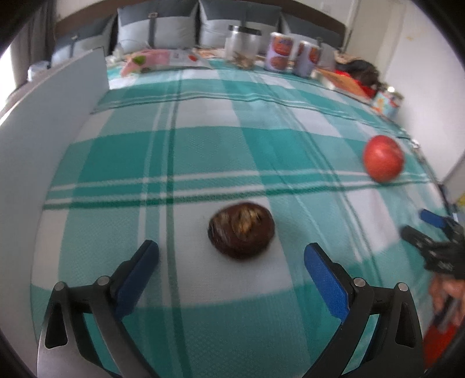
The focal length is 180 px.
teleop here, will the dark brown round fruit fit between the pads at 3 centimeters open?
no
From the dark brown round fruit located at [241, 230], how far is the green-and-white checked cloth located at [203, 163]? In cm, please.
8.0
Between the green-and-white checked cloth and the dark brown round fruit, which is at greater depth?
green-and-white checked cloth
